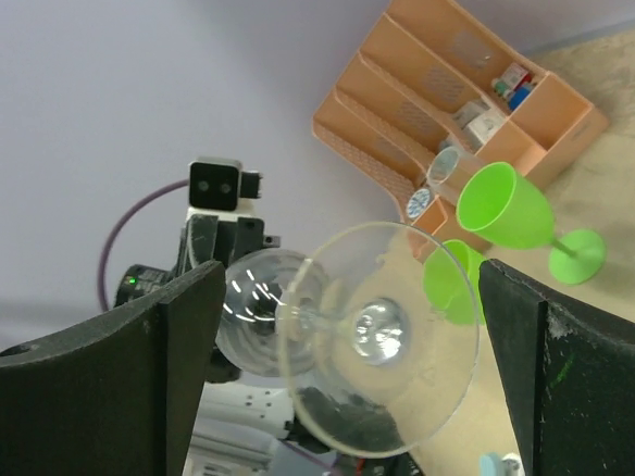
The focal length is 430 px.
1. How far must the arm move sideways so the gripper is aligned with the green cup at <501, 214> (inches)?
Estimate: 5.9 inches right.
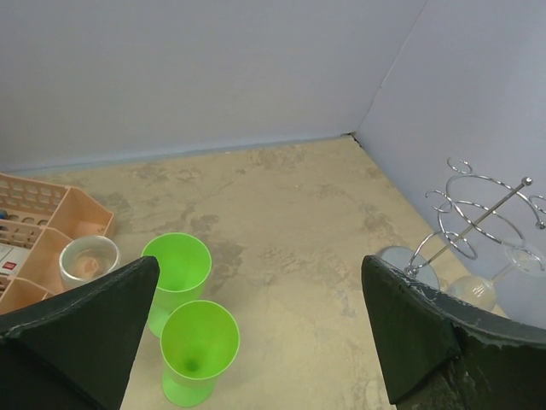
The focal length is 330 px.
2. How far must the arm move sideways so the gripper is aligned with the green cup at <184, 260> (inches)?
Estimate: 4.6 inches left.
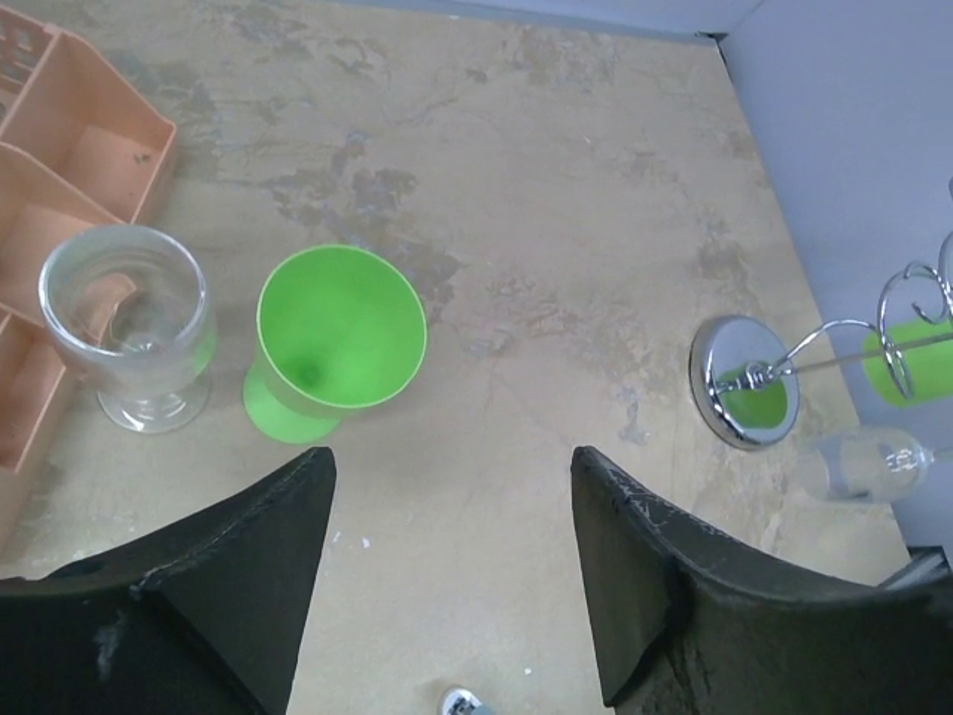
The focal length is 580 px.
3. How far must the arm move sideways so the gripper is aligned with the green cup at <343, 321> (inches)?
Estimate: 2.9 inches left.
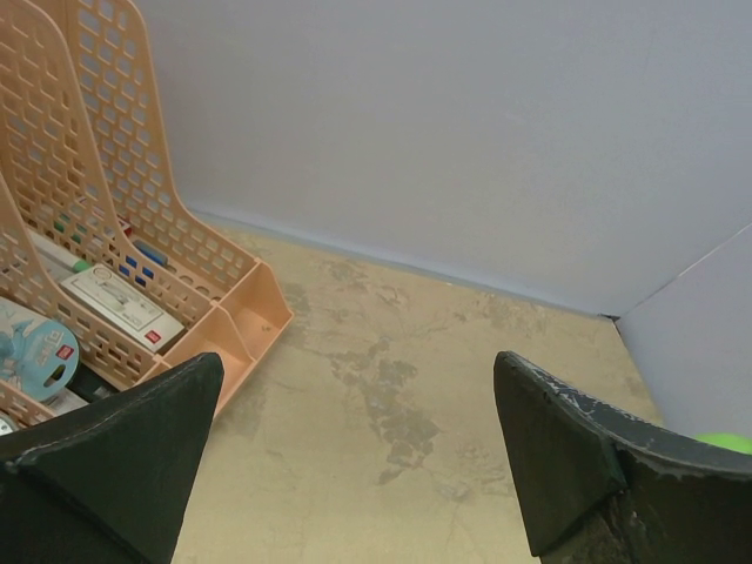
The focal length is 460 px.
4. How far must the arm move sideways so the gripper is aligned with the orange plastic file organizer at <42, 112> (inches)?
Estimate: 10.9 inches left.
